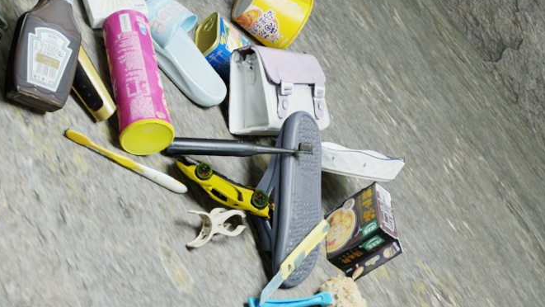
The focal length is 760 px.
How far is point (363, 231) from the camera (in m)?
1.194
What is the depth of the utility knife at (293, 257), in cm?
105.5
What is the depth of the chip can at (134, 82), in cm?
104.1
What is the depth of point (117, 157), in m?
0.969
